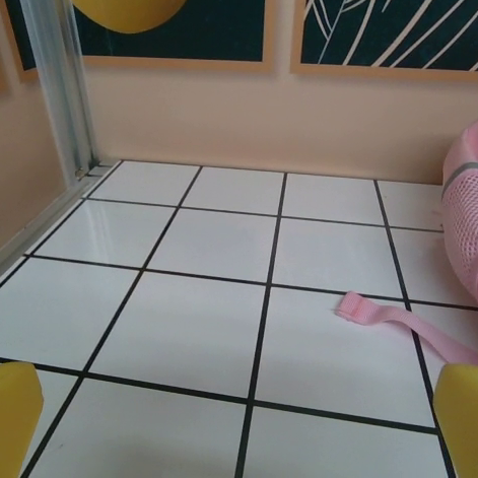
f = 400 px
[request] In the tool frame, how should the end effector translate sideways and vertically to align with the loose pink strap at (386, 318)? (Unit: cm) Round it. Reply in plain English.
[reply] You'd move 10cm right and 10cm down.
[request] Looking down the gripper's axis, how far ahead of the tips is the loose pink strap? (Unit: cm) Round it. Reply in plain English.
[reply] Still 15cm.
